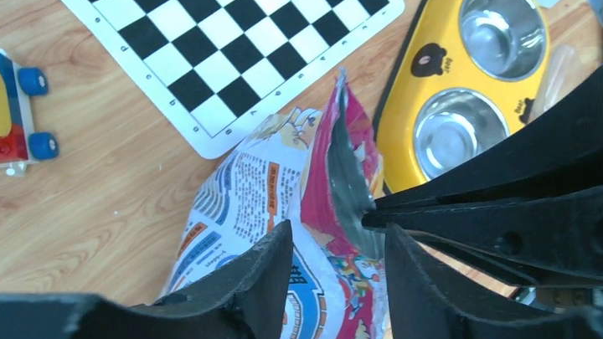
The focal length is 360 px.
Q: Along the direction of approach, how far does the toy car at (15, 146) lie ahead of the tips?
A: 0.15 m from the fingertips.
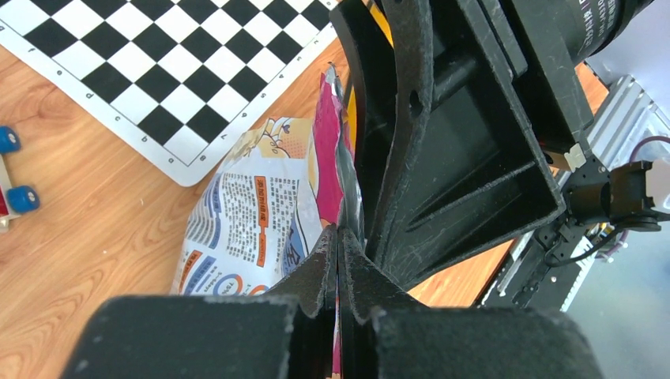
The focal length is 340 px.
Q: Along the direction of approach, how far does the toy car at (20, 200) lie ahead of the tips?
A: 0.12 m from the fingertips.
